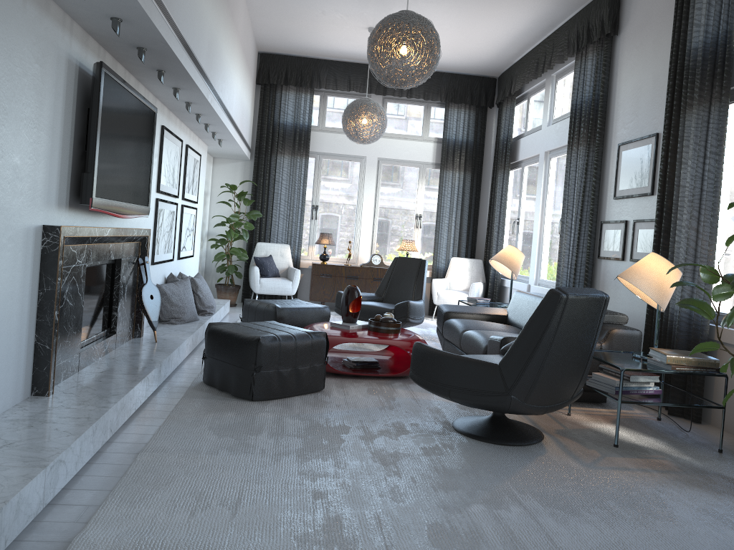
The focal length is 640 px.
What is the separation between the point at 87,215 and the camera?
11.1 feet

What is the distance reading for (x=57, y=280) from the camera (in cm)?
283

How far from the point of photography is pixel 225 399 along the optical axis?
3.57 metres

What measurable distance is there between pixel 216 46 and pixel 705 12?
3414 mm

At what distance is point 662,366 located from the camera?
133 inches

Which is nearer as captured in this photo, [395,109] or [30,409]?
[30,409]

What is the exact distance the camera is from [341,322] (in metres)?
4.72

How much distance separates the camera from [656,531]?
7.43ft

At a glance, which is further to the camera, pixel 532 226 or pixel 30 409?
pixel 532 226

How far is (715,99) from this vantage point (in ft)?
12.9

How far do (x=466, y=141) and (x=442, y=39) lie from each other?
1.74 metres

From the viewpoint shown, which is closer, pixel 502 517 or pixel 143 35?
pixel 502 517

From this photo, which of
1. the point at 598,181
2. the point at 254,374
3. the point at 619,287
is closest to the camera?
the point at 254,374

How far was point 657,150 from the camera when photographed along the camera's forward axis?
4730 millimetres

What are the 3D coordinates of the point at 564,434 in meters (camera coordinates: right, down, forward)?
(1.06, 1.00, 3.42)

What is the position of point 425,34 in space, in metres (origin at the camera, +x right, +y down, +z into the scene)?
(0.38, -1.40, 4.14)

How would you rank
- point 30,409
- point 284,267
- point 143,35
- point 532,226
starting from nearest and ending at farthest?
point 30,409, point 143,35, point 532,226, point 284,267

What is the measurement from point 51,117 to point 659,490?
3.09m

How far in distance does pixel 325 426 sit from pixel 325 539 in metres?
1.22

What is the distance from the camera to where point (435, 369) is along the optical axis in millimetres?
3192

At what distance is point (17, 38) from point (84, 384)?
1608 millimetres

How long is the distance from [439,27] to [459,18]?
1.17ft

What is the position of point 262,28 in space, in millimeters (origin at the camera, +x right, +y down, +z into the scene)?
(-1205, -2560, 7341)
